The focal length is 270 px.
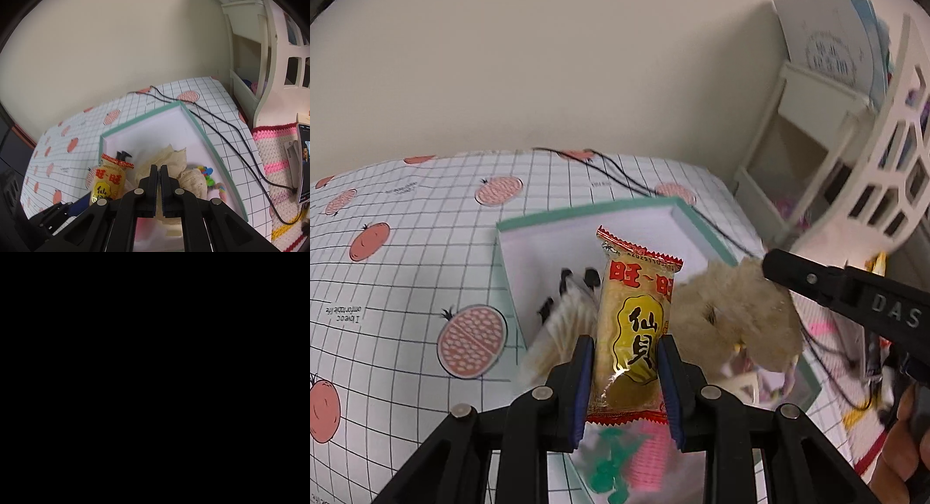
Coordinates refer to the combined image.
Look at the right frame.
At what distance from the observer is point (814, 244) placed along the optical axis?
1.011 ft

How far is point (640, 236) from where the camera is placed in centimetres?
31.0

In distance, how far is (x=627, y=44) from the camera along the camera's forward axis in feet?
1.138

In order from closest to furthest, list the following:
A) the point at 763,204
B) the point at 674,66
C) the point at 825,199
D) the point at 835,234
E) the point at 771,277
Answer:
the point at 771,277 → the point at 835,234 → the point at 674,66 → the point at 763,204 → the point at 825,199

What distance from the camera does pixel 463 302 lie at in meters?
0.212

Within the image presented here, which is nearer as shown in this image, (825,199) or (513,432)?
(513,432)

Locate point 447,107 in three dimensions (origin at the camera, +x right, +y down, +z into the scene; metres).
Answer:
(-0.307, -0.268, 0.356)

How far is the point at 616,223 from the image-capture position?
316 millimetres

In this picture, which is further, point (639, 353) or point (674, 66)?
point (674, 66)

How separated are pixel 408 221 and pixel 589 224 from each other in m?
0.237

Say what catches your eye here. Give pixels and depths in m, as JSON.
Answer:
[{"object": "yellow rice cracker packet", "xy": [635, 323], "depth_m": 0.115}, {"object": "scrunchie", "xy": [738, 314], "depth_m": 0.150}, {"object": "pink comb", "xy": [650, 462], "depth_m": 0.132}, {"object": "teal-rimmed white box", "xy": [580, 212], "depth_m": 0.290}]

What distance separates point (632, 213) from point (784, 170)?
1.605 ft

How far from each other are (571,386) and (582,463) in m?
0.119

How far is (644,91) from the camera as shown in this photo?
1.369ft

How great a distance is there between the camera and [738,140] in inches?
19.95

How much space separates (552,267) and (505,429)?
0.672ft

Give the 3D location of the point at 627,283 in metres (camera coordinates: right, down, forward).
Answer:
(0.004, 0.015, 0.124)

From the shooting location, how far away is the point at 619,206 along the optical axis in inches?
12.28
